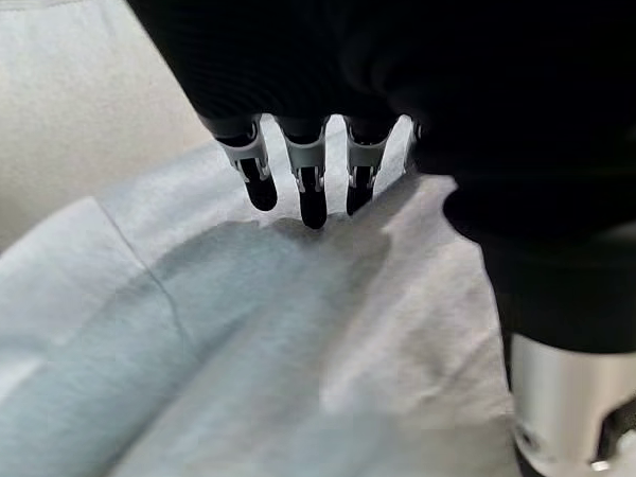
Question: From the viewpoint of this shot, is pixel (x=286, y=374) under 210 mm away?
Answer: Yes

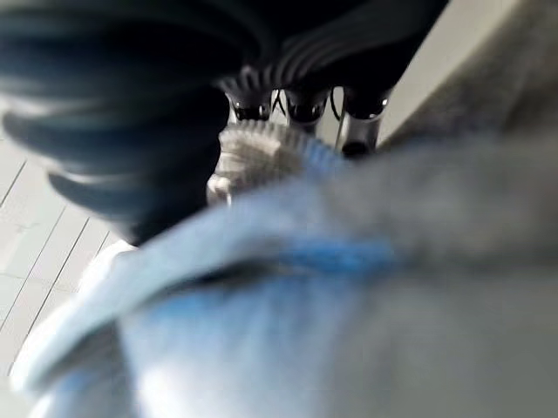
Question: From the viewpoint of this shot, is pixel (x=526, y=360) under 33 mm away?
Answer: No

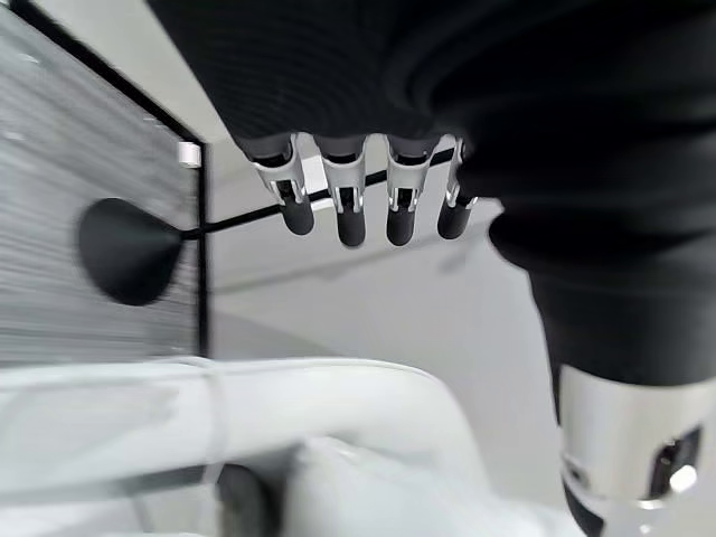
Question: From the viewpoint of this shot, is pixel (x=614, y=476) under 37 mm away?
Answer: No

